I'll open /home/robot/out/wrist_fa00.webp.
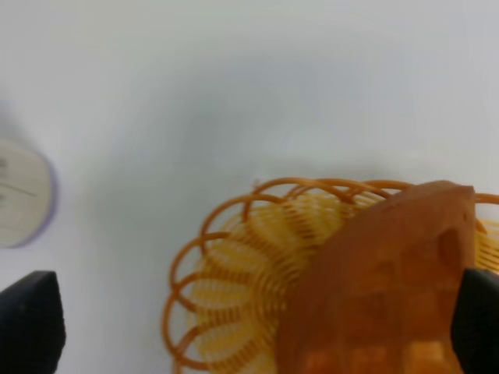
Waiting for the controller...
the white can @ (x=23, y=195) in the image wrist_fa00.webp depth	28.5 cm
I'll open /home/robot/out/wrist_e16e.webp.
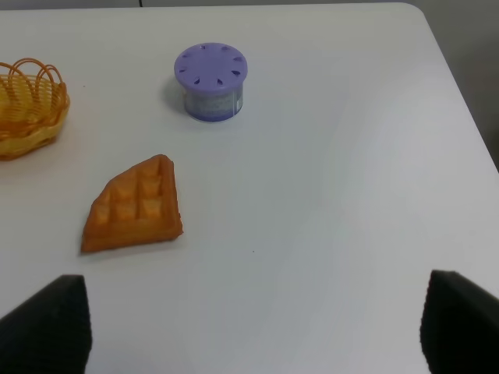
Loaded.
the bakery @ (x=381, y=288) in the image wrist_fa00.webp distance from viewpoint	17.6 cm
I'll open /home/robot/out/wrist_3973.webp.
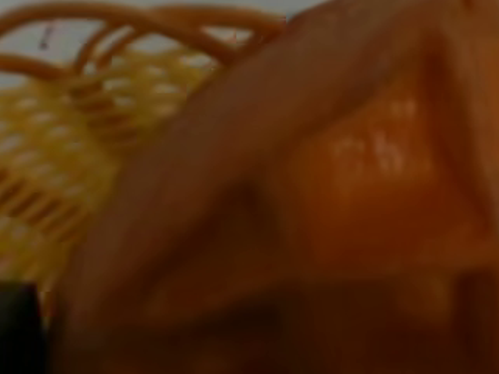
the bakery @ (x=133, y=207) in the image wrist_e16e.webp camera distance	40.9 cm
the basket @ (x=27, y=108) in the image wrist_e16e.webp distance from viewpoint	50.1 cm
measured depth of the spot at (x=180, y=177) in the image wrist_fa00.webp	28.3 cm
